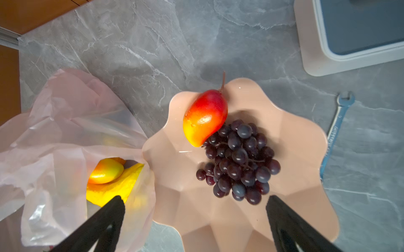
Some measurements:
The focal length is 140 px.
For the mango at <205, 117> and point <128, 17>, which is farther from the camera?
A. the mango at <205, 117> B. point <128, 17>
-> B
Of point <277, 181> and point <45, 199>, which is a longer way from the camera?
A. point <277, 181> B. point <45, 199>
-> A
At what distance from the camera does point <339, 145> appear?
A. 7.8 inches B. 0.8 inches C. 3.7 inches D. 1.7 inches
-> A
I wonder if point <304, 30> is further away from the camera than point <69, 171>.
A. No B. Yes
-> B
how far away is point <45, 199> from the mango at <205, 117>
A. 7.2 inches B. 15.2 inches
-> A
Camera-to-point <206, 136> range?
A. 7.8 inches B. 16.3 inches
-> A
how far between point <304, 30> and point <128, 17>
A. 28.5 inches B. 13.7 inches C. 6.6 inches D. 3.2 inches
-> B
